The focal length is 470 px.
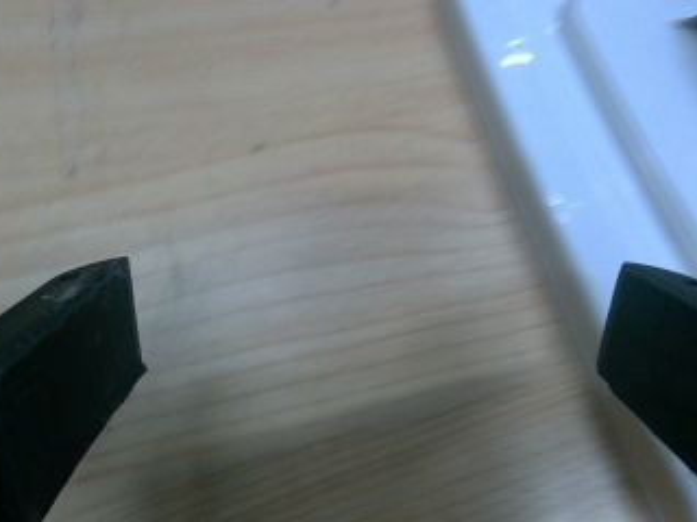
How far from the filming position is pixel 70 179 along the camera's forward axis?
13.3 cm

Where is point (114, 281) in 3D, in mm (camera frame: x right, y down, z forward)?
(-38, 3, 75)

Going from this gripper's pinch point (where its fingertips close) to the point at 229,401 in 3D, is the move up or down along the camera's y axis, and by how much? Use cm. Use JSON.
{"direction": "down", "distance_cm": 2.6}

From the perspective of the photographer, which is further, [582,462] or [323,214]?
[323,214]

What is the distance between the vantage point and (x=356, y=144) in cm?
14.5

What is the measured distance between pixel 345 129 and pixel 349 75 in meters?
0.023

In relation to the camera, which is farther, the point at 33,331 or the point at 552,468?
the point at 552,468

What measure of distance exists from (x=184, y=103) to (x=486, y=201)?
0.098m

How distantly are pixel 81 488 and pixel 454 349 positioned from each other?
9.3 cm

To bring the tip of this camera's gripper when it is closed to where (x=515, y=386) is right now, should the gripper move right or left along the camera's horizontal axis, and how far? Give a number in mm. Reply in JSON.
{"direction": "right", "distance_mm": 37}

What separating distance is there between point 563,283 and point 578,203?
2.7 cm

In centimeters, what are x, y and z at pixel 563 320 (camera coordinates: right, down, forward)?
(5.6, 1.6, 12.7)

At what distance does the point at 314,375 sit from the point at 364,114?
0.083 meters

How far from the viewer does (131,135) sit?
5.54 inches

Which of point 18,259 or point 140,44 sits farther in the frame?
point 140,44

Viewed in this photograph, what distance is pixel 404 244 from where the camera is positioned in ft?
0.435

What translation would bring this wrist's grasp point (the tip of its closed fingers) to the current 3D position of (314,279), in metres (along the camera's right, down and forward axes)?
(-0.013, -0.003, 0.013)

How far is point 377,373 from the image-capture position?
4.63 inches

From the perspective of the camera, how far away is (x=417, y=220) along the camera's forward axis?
0.446 ft

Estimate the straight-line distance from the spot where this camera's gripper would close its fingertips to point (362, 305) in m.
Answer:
0.011

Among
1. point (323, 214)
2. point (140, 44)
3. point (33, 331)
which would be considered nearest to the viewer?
point (33, 331)

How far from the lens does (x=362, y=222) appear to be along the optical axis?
134mm

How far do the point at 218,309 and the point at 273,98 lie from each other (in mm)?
71

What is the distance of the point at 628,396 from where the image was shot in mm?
82

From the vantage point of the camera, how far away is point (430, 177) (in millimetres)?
142

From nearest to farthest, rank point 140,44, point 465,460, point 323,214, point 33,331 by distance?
point 33,331 < point 465,460 < point 323,214 < point 140,44

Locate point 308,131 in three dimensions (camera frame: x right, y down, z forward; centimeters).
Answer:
(-1.3, -4.0, 14.6)
